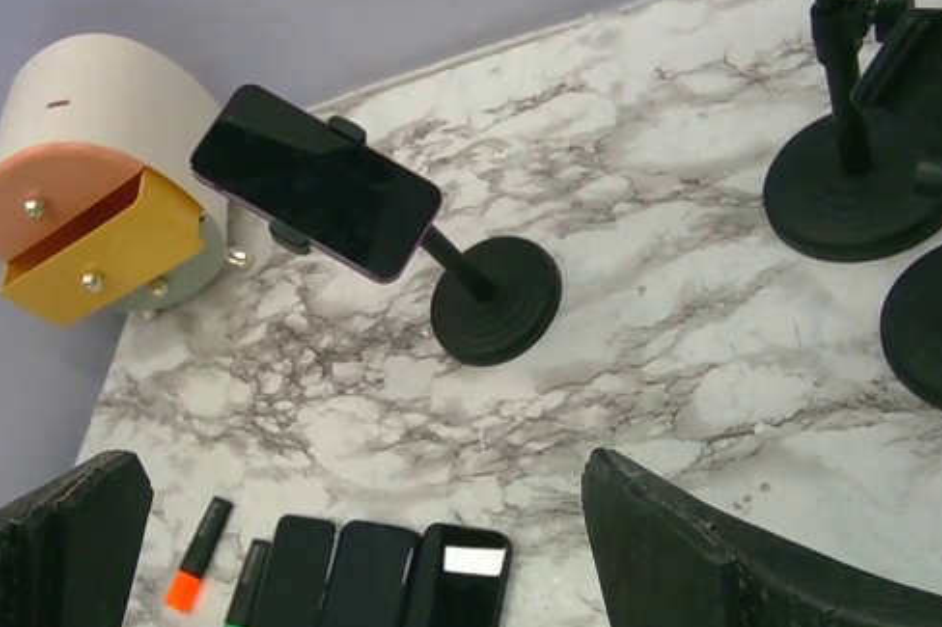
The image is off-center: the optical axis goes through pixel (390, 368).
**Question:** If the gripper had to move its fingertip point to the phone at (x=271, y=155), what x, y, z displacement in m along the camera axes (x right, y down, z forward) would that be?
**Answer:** (-0.066, -0.149, 0.309)

